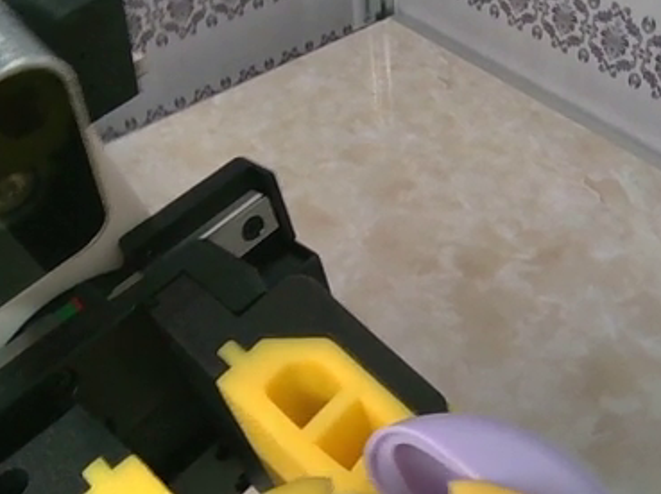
closest to lens, pixel [439, 204] or pixel [316, 355] - Pixel [316, 355]
farther item, pixel [54, 346] vs pixel [223, 54] - Pixel [223, 54]
distance pixel [316, 355] to pixel [18, 469] - 49 mm
measured depth of pixel [20, 419] - 120 mm
pixel [303, 151] vs pixel [18, 469] closest - Pixel [18, 469]
line length pixel [54, 346] to pixel [223, 54] - 730 mm
